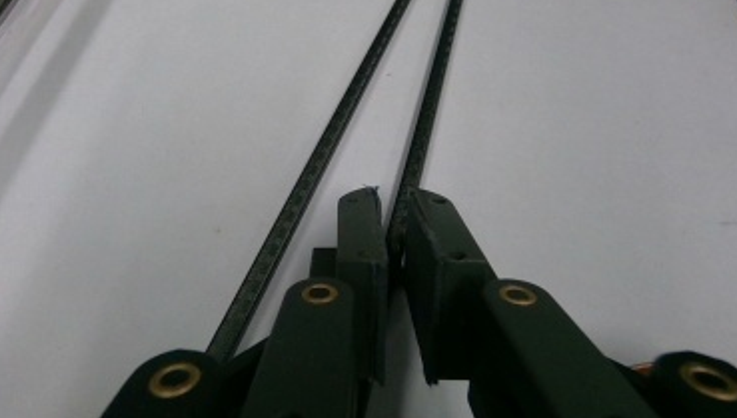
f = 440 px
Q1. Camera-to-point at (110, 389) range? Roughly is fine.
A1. 10 centimeters.

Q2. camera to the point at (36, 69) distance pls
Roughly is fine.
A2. 13 centimeters.

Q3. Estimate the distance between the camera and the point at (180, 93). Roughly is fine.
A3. 13 centimeters.

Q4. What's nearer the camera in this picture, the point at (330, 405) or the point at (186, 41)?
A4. The point at (330, 405).

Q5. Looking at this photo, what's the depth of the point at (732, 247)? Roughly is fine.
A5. 12 centimeters.

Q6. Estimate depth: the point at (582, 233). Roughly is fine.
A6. 12 centimeters.

